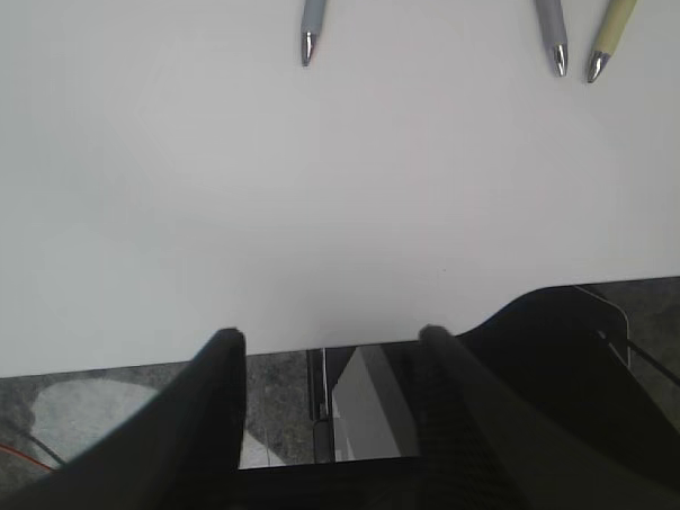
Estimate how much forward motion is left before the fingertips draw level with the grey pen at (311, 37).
About 213 mm.
